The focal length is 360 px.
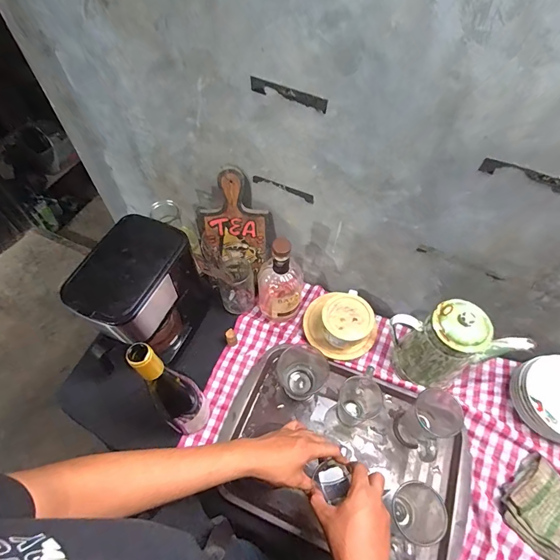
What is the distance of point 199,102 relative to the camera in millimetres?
609

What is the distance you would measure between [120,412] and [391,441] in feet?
1.721

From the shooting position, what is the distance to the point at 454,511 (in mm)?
610

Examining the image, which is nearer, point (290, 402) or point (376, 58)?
point (376, 58)

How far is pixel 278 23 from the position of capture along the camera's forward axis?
0.453 m

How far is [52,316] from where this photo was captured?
158.9 centimetres

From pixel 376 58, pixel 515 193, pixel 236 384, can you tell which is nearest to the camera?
pixel 376 58

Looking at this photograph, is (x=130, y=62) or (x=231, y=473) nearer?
(x=231, y=473)

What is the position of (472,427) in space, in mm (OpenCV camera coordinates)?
(364, 277, 677)

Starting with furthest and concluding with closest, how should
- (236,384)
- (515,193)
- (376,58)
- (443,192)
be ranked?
(236,384)
(443,192)
(515,193)
(376,58)

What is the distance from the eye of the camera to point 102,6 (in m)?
0.553

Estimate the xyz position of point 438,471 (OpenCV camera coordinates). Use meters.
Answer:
(0.288, 0.347, 0.651)

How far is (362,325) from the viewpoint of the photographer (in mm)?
694

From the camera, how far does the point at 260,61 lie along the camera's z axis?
1.632 ft

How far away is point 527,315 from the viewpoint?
2.161 feet

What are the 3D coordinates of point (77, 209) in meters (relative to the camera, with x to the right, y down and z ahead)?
(-1.257, -0.440, 2.231)

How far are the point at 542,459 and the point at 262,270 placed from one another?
1.971 ft

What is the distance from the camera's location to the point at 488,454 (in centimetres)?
65.7

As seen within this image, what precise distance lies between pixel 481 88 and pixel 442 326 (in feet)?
1.153

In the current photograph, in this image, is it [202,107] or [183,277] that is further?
[183,277]

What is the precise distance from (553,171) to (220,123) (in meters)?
0.498

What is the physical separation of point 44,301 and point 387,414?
61.56 inches

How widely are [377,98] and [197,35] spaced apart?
27.6cm
